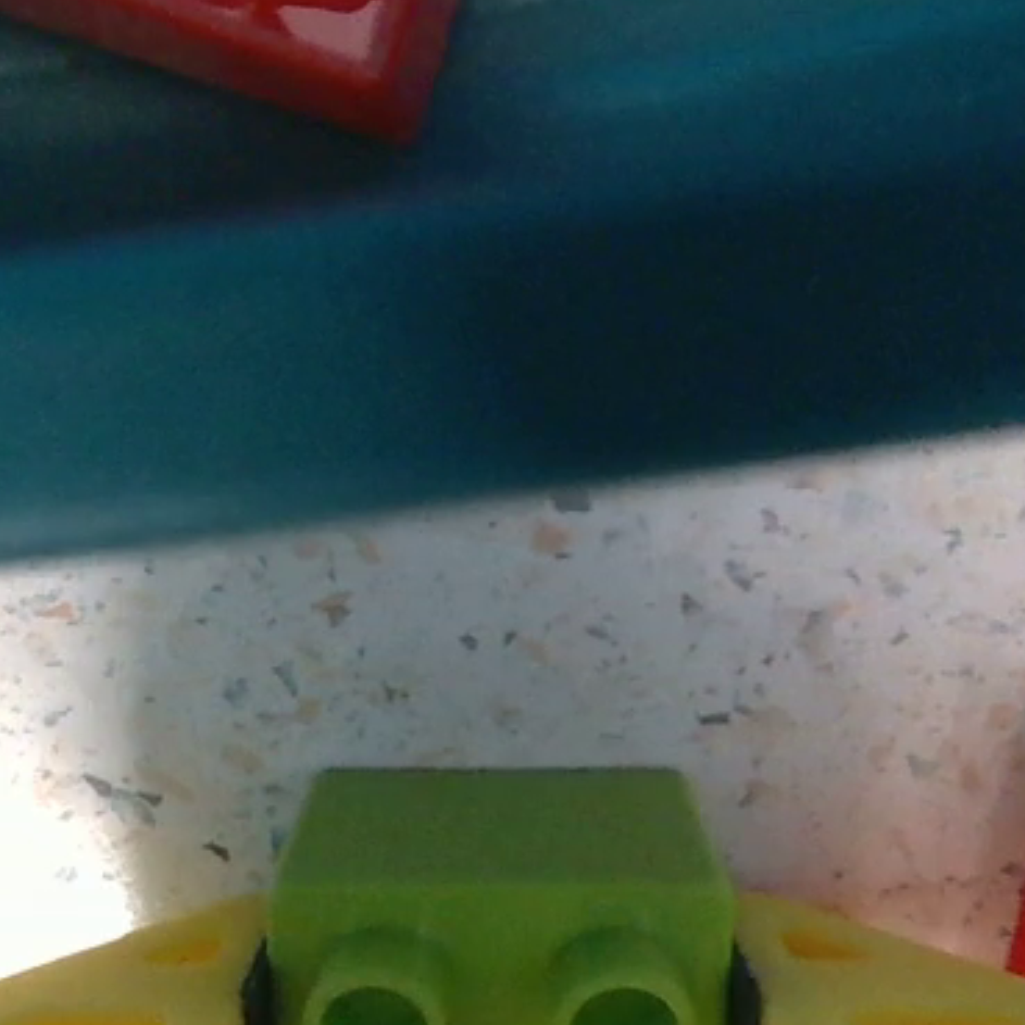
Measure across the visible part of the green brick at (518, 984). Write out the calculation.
Actual size ≈ 3.1 cm
Edge pixels: (279, 984), (723, 984)
Size in pixels = 723 − 279 = 444 px
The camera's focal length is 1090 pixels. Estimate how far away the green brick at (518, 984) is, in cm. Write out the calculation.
Distance from the camera = focal length × actual size ÷ size in pixels = 1090 × 3.1 ÷ 444 = 7.6 cm
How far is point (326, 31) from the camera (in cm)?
7.5
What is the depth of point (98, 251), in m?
0.082
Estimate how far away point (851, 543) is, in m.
0.087
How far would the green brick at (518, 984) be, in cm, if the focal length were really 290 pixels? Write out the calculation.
Distance from the camera = focal length × actual size ÷ size in pixels = 290 × 3.1 ÷ 444 = 2.0 cm
